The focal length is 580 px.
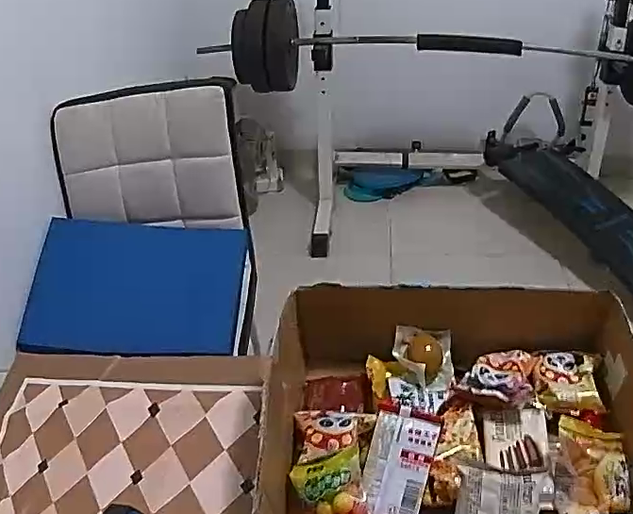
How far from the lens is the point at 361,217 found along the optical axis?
2.13m

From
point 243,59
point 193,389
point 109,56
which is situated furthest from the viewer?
point 243,59

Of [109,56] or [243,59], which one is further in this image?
[243,59]

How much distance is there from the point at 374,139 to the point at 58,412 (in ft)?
5.92

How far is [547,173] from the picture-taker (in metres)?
1.87

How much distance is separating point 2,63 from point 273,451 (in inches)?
34.21

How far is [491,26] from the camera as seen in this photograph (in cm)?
188.0

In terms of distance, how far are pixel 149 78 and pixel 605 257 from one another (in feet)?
4.75

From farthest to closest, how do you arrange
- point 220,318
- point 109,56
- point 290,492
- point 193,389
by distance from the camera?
point 109,56
point 220,318
point 193,389
point 290,492

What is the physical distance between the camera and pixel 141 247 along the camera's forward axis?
111.6 cm

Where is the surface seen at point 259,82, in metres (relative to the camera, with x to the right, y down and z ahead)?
(-0.181, -0.539, 1.733)

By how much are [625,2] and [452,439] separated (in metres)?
1.67

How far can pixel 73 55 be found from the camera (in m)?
1.16

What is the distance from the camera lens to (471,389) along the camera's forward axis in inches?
20.04

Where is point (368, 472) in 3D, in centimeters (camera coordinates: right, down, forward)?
(4.1, 17.5, 45.1)

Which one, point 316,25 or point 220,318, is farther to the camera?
point 316,25

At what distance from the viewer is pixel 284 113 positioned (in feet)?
7.31

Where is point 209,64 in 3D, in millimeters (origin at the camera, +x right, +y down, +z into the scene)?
(-399, -711, 2034)

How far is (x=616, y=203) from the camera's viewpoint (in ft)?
5.71

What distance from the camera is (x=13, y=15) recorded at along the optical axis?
0.91 meters

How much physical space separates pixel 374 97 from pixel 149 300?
1.35m

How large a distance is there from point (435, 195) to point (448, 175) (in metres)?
0.12

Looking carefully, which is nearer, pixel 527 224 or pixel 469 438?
pixel 469 438
